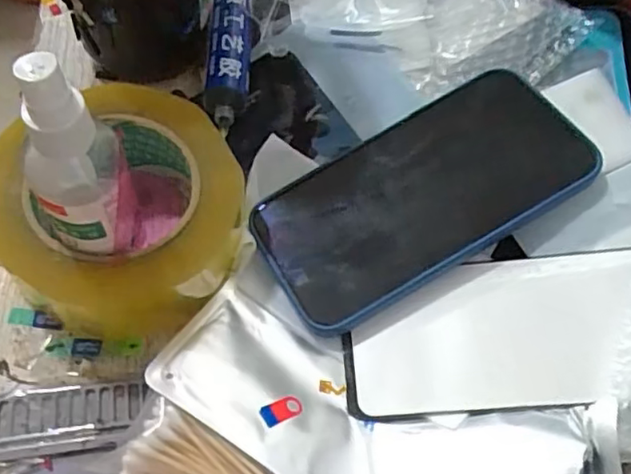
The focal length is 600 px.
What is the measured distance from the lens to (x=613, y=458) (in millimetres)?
236

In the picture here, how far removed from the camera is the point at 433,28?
0.359m

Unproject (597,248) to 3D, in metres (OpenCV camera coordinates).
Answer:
(0.132, 0.005, 0.294)

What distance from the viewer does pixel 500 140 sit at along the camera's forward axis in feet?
1.010

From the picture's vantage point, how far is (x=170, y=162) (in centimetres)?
31.2

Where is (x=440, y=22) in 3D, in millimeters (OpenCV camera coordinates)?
(74, -128, 362)

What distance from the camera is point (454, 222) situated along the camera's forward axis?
0.952ft

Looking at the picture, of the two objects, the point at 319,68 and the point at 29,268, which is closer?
the point at 29,268

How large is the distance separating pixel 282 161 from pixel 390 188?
62 millimetres

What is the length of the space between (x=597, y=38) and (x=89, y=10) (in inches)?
11.19

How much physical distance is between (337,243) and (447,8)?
171mm

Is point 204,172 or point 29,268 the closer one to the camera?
point 29,268

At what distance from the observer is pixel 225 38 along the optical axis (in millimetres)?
339

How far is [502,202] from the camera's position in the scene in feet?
0.956

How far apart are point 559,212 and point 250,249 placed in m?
0.153

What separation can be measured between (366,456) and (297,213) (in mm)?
120

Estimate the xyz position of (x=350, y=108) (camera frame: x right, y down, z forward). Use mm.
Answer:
(19, -73, 342)

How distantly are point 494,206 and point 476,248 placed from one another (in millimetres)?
22

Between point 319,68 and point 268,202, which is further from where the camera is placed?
point 319,68

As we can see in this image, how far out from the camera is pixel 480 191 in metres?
0.296

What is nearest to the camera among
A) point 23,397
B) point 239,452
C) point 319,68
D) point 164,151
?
point 239,452

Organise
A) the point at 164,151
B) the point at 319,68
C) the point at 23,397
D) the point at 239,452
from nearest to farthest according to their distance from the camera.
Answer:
the point at 239,452 → the point at 23,397 → the point at 164,151 → the point at 319,68

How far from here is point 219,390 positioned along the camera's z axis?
25.3 cm
